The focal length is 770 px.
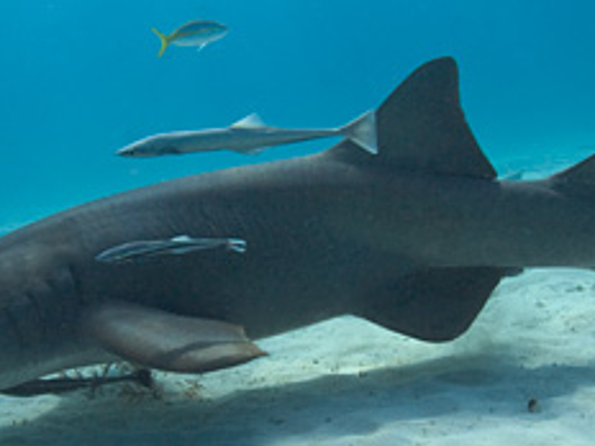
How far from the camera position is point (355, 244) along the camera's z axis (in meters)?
5.83

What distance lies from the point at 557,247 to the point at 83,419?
3833mm

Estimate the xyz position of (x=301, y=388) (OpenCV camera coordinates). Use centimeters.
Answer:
(3, 130, 604)

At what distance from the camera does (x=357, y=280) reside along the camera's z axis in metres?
5.85

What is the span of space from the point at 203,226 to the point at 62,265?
104cm

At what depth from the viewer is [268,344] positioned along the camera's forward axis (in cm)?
796

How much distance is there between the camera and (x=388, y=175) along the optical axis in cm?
600

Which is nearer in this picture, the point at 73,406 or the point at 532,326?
the point at 73,406

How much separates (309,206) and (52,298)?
1.98 metres

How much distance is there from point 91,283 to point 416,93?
2.90m

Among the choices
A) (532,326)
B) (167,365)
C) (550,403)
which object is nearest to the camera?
(167,365)

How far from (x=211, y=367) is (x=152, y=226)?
1796 millimetres

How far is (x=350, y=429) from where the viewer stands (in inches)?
199

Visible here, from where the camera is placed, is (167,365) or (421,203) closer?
(167,365)

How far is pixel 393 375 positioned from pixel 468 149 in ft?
6.22

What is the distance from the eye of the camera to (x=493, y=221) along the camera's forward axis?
5.94 m

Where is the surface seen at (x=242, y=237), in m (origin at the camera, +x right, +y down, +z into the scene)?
(-0.41, 0.10, 5.60)

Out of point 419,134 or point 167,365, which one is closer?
point 167,365

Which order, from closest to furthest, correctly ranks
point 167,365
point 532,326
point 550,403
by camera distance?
point 167,365 < point 550,403 < point 532,326

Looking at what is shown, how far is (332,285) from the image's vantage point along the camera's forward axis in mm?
5770

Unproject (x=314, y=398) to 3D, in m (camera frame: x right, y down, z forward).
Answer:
(0.12, 1.31, 5.74)

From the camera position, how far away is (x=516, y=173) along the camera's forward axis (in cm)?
2201

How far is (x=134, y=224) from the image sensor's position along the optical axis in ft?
18.1
